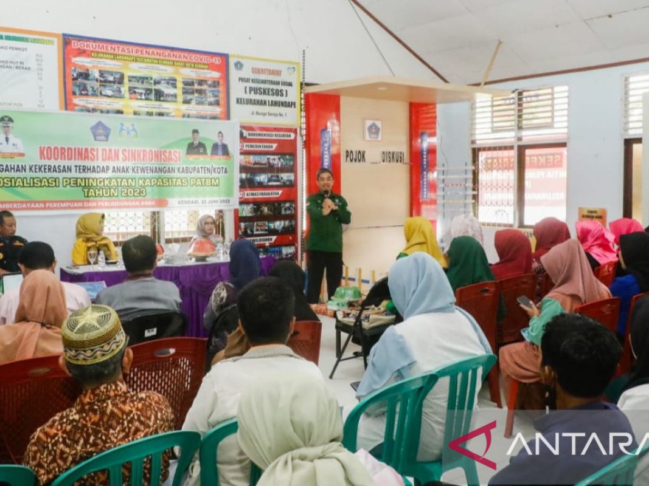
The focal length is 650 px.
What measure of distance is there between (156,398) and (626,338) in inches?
110

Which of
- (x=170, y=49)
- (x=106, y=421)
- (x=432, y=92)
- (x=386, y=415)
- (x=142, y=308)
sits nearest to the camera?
(x=106, y=421)

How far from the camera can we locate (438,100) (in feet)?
27.7

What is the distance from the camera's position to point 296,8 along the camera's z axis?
24.2 ft

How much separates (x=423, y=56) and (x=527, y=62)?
1.35m

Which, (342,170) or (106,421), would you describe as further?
(342,170)

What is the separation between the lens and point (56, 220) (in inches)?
231

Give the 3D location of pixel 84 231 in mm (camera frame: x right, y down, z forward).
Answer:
(-2160, -102, 5793)

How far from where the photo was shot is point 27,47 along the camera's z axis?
5.60m

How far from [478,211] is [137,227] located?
15.3 ft

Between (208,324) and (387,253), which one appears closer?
(208,324)

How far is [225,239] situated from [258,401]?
5771 mm

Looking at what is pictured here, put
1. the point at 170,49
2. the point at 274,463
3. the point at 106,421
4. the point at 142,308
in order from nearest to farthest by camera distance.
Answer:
the point at 274,463 → the point at 106,421 → the point at 142,308 → the point at 170,49

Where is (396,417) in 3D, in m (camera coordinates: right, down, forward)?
(0.25, 0.61, 2.26)

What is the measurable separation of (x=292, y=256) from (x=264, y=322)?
561 cm

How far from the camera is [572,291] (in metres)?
3.52

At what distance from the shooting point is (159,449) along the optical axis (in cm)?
152

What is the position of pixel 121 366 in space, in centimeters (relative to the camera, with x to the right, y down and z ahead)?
(-58, 36, 185)

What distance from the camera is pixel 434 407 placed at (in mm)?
2308

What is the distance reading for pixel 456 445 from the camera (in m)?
2.35

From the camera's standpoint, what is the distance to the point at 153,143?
21.0 feet

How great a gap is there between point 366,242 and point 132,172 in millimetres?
3133

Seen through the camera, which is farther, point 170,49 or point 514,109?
point 514,109
